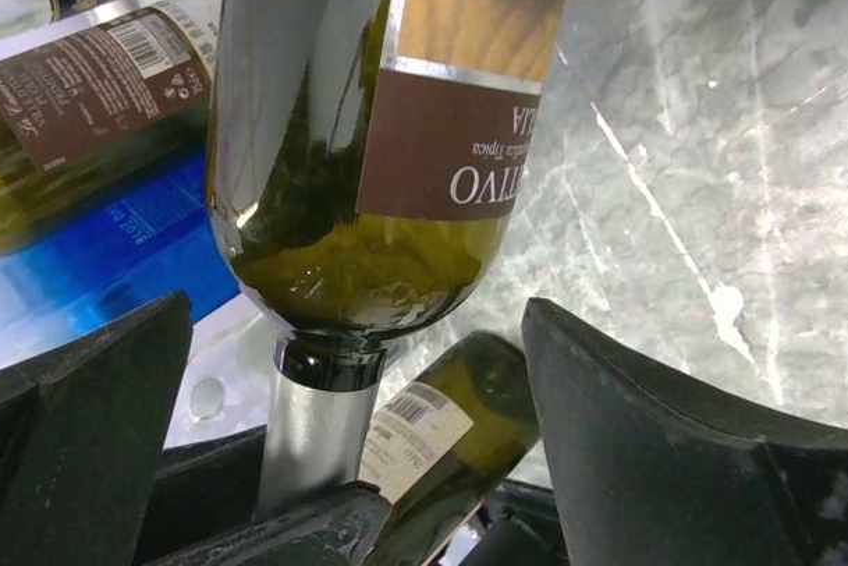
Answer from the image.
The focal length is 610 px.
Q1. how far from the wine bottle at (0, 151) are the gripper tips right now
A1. Estimated at 16.8 cm.

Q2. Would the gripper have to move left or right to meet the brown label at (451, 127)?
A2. Pretty sure it's right.

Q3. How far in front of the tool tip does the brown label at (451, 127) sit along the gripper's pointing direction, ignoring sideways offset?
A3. Close to 0.9 cm.

